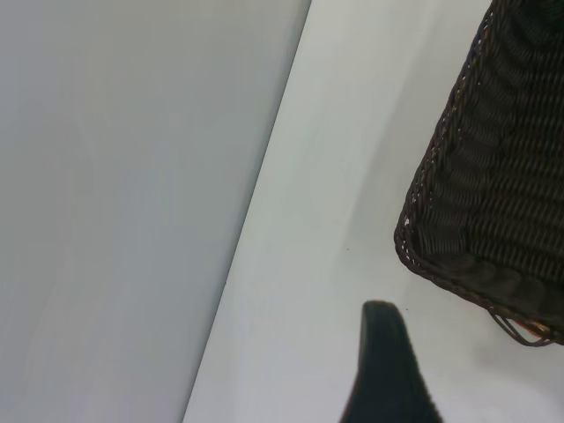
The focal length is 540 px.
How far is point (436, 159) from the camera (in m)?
0.483
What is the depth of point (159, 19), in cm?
59.1
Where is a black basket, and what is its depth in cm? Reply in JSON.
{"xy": [493, 203], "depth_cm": 52.4}
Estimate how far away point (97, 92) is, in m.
0.566
